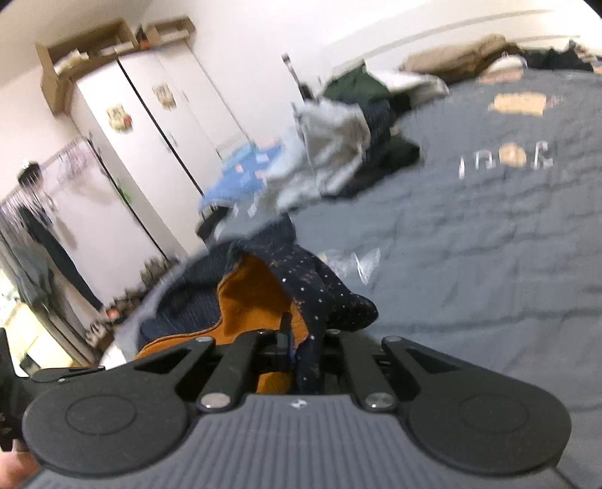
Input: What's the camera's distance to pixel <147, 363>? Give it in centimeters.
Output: 7
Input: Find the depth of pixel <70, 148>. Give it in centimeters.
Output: 151
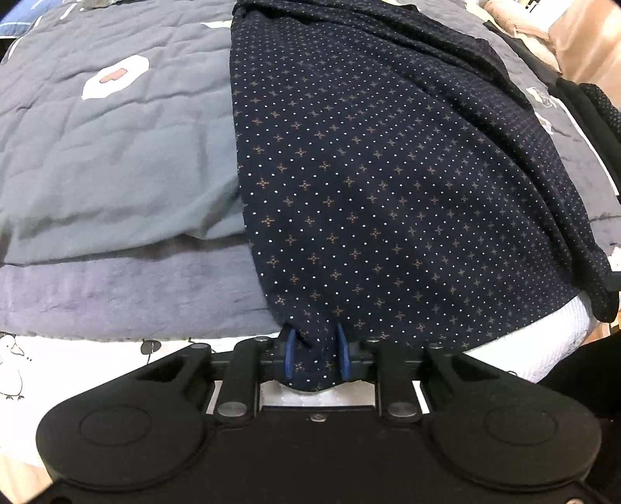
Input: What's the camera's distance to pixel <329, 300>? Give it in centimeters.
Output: 15
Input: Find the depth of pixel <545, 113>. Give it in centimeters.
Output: 36
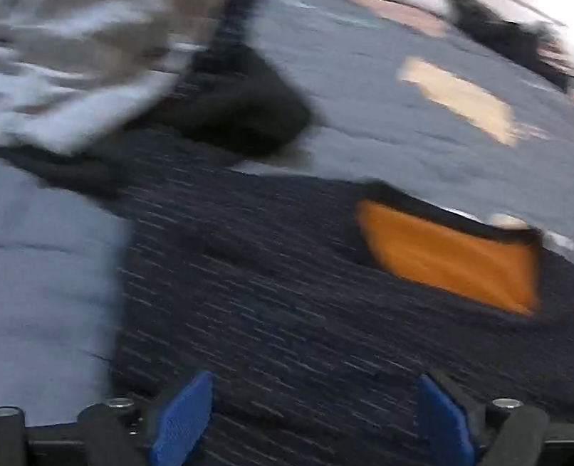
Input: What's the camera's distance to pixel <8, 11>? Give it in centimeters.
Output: 28
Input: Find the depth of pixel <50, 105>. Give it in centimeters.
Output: 30
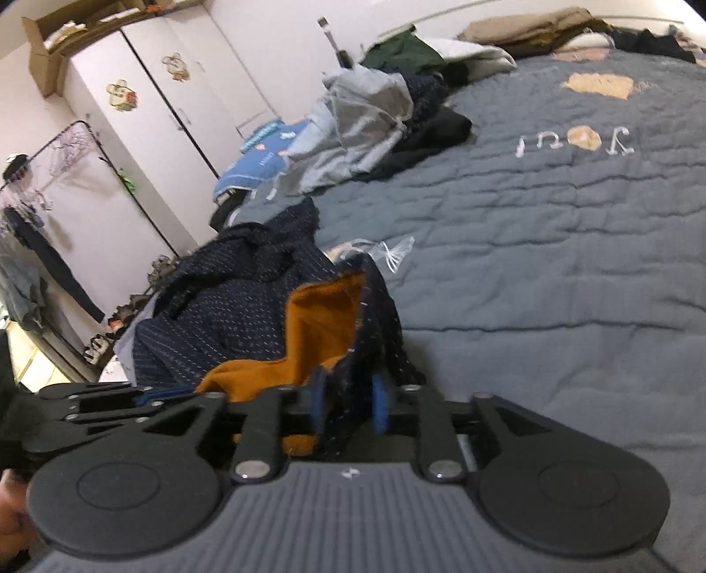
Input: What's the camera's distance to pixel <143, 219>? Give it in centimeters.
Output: 193
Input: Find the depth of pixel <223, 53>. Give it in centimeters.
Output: 181
